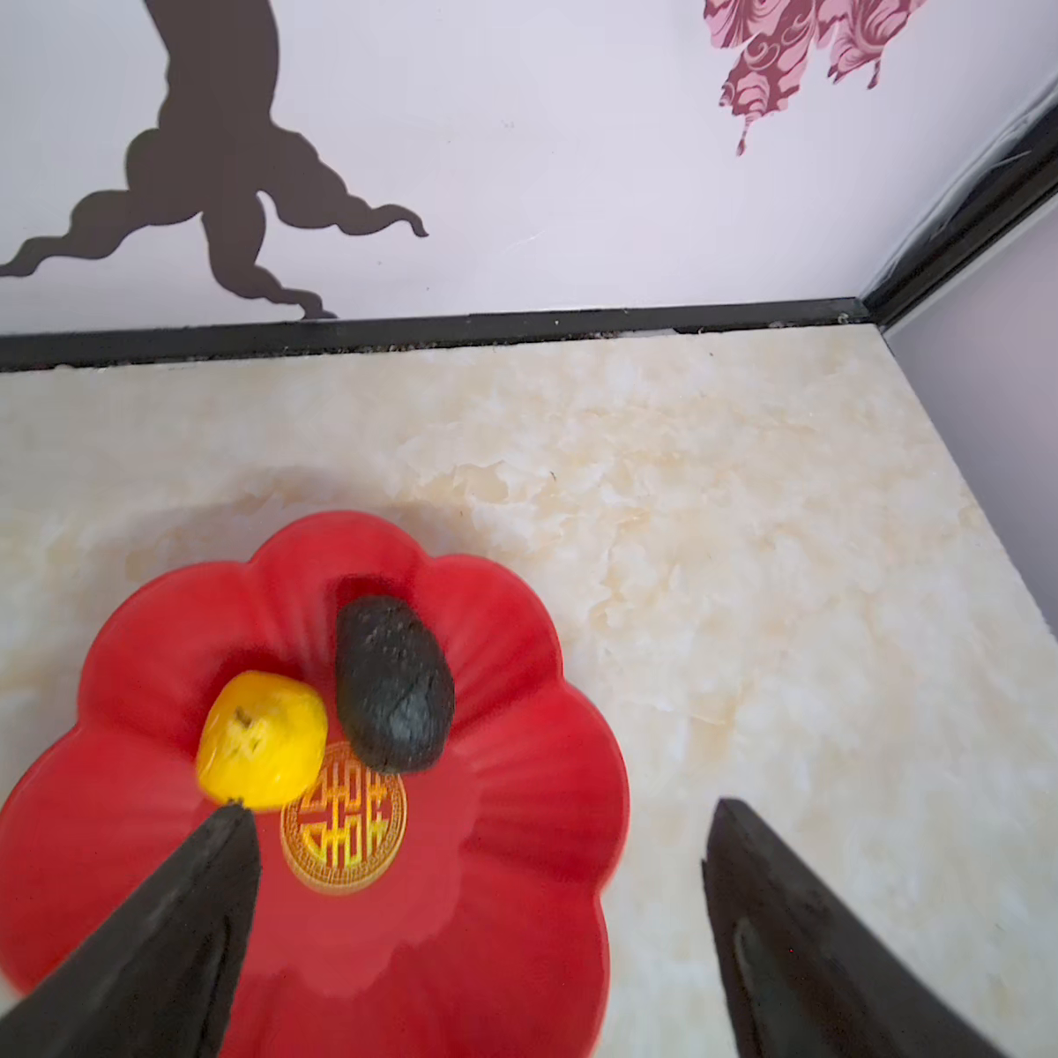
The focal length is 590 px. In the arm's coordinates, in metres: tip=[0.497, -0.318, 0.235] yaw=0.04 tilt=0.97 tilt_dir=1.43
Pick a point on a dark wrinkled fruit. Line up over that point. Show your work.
Dark wrinkled fruit: pixel (396, 699)
Spot straight below the gripper: (359, 837)
Error right in the image ≈ 0.008 m
Error up in the image ≈ 0.052 m
Image right, in the arm's axes = (cos(yaw), sin(yaw)) = (cos(0.04), sin(0.04)) = (0.999, 0.040)
Image up, in the arm's axes = (-sin(yaw), cos(yaw)) = (-0.040, 0.999)
Move = error right × image right + error up × image up = 0.008 × (0.999, 0.040) + 0.052 × (-0.040, 0.999) = (0.006, 0.052) m
Goal = tip + move = (0.497, -0.318) + (0.006, 0.052) = (0.503, -0.266) m
Distance to move = √(0.006² + 0.052²) = 0.052 m
Lined up before moving (within 0.02 m)? 0.052 ≥ 0.02, so no
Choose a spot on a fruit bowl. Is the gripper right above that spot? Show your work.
Fruit bowl: pixel (425, 942)
Spot straight below the gripper: (359, 837)
Error right in the image ≈ 0.034 m
Error up in the image ≈ -0.040 m
Image right, in the arm's axes = (cos(yaw), sin(yaw)) = (cos(0.04), sin(0.04)) = (0.999, 0.040)
Image up, in the arm's axes = (-sin(yaw), cos(yaw)) = (-0.040, 0.999)
Move = error right × image right + error up × image up = 0.034 × (0.999, 0.040) + (-0.040) × (-0.040, 0.999) = (0.036, -0.039) m
Goal = tip + move = (0.497, -0.318) + (0.036, -0.039) = (0.533, -0.357) m
Distance to move = √(0.036² + (-0.039)²) = 0.053 m
Lined up (within 0.02 m)? 0.053 ≥ 0.02, so no
